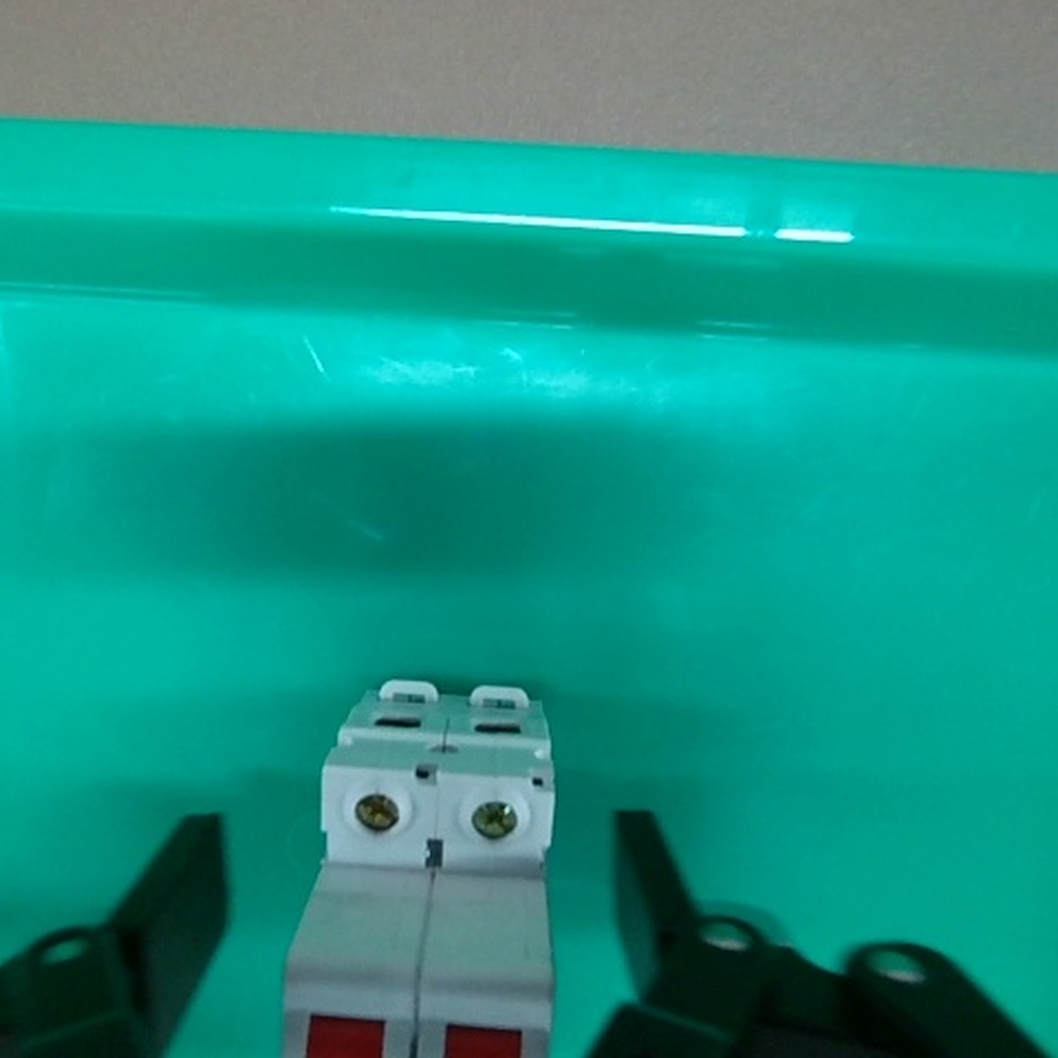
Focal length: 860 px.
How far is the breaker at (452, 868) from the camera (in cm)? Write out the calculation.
True span ≈ 3.5 cm
Endpoints: (320, 868), (545, 868)
Span in the image = 545 - 320 = 225 px
Depth = focal length × true span / span in the image = 860 × 3.5 / 225 = 13.4 cm
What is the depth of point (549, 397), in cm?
16.4
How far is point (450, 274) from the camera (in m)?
0.146
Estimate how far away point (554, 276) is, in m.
0.144
